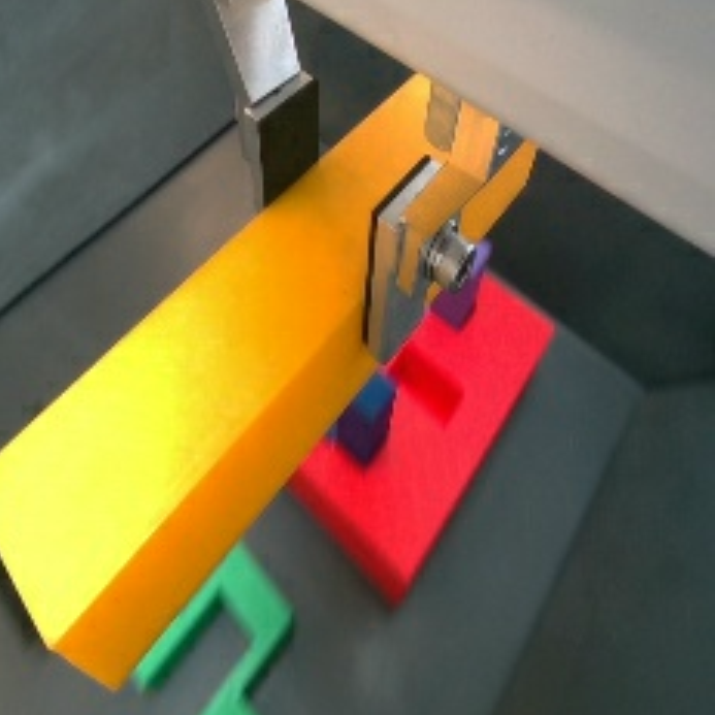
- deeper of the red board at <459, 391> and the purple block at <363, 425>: red board
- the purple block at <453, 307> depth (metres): 0.42
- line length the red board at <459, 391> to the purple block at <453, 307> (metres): 0.06
